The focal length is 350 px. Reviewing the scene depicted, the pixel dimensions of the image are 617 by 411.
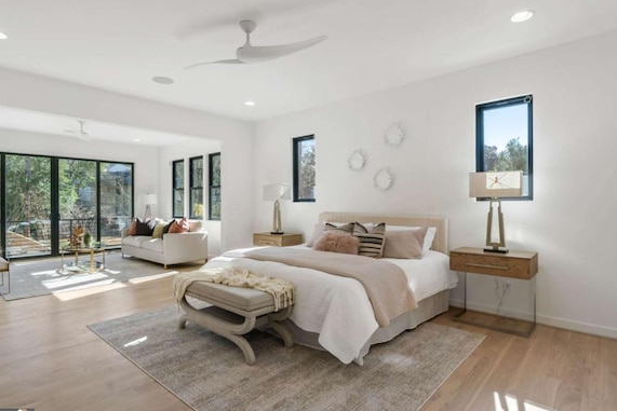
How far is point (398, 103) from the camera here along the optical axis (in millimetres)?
4482

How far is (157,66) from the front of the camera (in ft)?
12.3

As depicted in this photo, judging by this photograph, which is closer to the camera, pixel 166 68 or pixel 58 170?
pixel 166 68

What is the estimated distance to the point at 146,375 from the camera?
243 cm

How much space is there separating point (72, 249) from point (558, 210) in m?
6.70

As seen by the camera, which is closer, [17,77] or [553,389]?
[553,389]

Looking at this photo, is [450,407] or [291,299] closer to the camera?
[450,407]

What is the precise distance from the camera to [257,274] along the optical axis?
3223mm

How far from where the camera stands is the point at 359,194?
491 centimetres

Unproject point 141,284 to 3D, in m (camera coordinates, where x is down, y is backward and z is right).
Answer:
(1.14, -5.05, -2.43)

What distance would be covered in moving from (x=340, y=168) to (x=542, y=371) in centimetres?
340

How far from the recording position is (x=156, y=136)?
7.46 meters

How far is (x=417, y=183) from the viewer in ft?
14.1

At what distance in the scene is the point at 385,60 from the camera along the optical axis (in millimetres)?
3650

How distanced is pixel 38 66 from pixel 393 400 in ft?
15.3

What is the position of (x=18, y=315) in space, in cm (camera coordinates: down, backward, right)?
(116, -368, -304)

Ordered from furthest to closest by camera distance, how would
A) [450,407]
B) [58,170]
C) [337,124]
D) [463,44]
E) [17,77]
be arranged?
[58,170], [337,124], [17,77], [463,44], [450,407]

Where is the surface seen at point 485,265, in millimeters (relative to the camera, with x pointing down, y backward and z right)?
(575, -3287, 1688)

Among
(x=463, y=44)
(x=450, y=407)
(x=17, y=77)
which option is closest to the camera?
(x=450, y=407)

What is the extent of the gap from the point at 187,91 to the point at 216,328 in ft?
10.6

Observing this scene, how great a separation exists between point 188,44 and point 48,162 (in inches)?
240

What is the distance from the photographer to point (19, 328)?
130 inches

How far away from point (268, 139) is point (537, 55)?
4.11m
